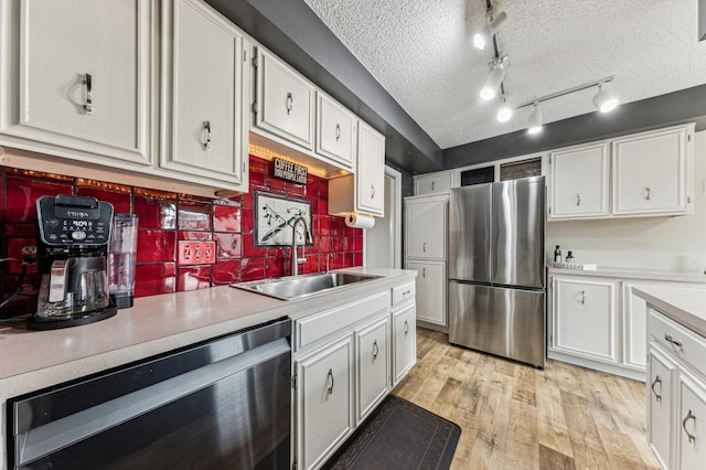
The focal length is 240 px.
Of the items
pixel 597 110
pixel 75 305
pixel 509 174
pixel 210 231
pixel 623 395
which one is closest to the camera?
pixel 75 305

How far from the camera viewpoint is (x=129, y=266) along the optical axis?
1.01m

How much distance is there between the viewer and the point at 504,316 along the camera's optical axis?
2412 millimetres

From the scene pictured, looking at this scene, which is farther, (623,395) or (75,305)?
(623,395)

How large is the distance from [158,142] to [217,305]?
684 mm

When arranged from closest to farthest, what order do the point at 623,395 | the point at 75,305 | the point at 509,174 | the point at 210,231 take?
the point at 75,305 < the point at 210,231 < the point at 623,395 < the point at 509,174

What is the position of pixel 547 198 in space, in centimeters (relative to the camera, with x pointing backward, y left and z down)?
(-262, -211, -40)

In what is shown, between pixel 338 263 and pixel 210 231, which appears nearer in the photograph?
pixel 210 231

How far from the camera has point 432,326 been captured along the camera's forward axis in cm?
310

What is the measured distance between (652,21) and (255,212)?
2630 mm

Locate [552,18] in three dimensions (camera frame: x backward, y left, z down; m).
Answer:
(-1.38, -1.14, -1.24)

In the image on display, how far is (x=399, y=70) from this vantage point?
180cm

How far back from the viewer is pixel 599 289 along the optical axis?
2.20 m

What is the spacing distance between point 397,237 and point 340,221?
1.17m

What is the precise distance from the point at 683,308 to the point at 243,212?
2099 mm

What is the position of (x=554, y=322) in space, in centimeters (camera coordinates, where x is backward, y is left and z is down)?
(-238, -198, 86)

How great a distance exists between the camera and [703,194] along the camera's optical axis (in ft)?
7.13

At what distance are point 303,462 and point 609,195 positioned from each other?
328 centimetres

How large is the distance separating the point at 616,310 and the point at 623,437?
3.62ft

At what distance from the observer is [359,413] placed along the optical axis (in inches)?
56.0

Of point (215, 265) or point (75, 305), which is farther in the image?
point (215, 265)

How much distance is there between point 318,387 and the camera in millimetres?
1158

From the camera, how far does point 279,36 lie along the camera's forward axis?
1229 mm
